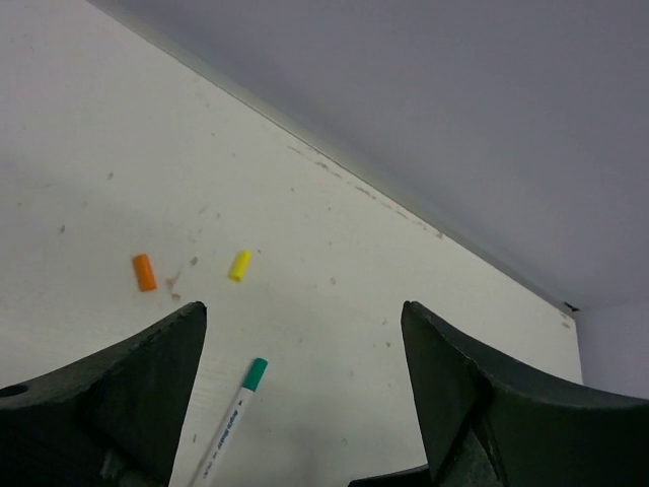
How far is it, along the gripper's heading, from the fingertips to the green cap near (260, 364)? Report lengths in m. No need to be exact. About 0.09 metres along the axis.
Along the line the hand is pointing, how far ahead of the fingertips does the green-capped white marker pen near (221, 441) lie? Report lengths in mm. 19 millimetres more.
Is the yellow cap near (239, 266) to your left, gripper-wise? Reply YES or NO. YES.
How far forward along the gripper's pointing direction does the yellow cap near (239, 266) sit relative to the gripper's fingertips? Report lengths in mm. I'd say 163 millimetres.
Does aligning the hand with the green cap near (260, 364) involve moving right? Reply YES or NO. NO.
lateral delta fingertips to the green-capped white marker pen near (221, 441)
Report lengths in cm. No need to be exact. Best guess: 8 centimetres left.
